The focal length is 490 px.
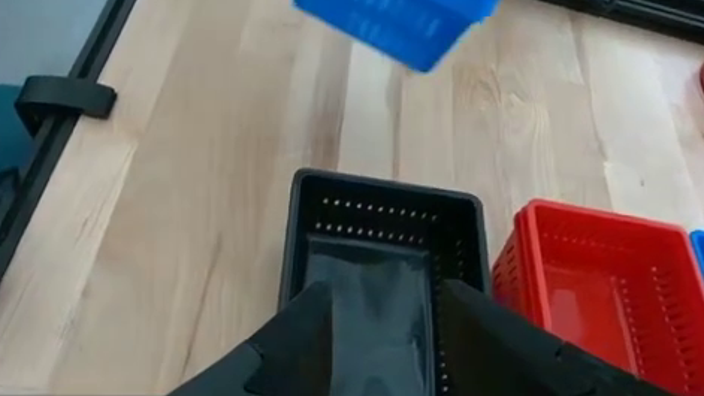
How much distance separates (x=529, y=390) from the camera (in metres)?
0.07

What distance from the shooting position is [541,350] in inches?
2.80

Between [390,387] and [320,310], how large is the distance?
21.4 cm

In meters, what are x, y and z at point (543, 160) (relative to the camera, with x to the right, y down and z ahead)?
(0.160, -0.031, 0.412)

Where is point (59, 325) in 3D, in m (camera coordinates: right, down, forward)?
(-0.163, 0.071, 0.261)

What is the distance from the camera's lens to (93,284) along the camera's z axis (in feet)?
0.91

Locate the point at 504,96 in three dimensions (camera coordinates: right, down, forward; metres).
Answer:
(0.137, -0.091, 0.442)

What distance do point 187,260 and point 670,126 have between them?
18.14 inches

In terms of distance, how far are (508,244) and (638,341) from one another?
0.359 feet

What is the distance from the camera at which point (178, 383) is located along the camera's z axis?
0.856ft

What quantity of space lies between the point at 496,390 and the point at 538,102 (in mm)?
418

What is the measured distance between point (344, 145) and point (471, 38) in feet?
0.64

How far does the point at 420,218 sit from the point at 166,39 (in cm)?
25.0

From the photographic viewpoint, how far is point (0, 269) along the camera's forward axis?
267 millimetres

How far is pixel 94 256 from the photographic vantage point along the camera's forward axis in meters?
0.28

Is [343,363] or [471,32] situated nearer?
[343,363]

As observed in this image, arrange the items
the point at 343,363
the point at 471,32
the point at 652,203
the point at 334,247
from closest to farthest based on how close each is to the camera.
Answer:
the point at 343,363
the point at 334,247
the point at 652,203
the point at 471,32

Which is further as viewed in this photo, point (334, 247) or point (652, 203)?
point (652, 203)

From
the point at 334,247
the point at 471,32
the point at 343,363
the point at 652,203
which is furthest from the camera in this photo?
the point at 471,32

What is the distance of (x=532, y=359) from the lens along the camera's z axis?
68 mm

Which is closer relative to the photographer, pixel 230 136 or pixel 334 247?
pixel 334 247

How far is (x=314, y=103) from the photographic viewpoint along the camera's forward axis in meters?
0.39

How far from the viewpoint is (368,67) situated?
1.379 ft
